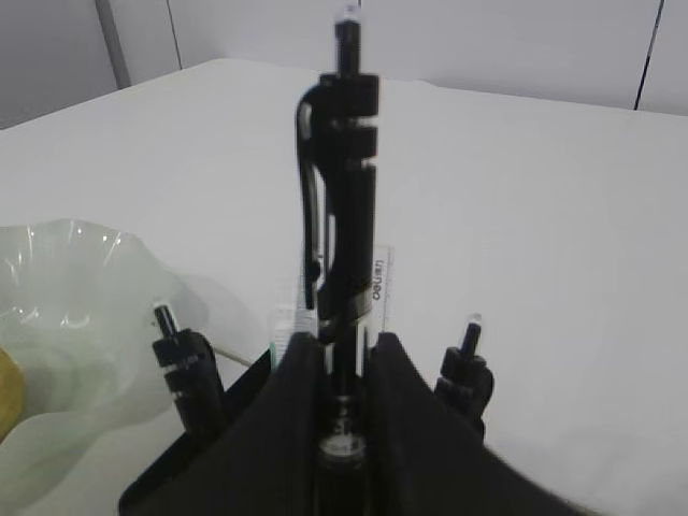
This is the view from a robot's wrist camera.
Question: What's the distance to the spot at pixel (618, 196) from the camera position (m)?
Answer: I'd estimate 0.478 meters.

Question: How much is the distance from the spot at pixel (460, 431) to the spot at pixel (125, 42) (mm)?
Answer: Around 1165 millimeters, point to point.

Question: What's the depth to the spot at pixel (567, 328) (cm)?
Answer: Its depth is about 33.4 centimeters.

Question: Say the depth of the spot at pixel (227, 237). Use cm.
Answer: Its depth is about 44.3 centimeters.

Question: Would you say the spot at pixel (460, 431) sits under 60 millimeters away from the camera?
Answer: No

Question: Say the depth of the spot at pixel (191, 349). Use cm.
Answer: It's about 15.2 centimeters away.

